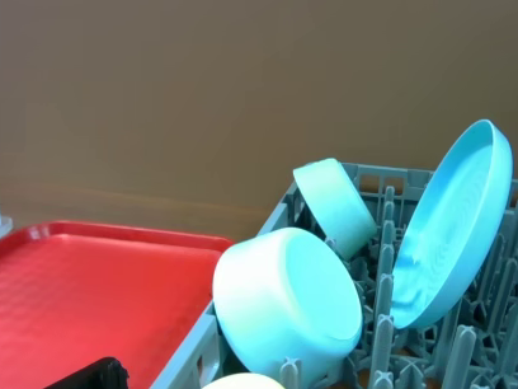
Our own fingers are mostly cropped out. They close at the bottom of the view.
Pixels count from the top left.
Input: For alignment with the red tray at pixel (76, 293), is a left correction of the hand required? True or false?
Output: True.
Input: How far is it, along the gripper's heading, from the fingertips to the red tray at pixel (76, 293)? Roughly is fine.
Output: Something like 29 centimeters.
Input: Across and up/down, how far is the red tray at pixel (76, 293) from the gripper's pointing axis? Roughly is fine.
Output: Go 26 centimeters to the left and 17 centimeters down.
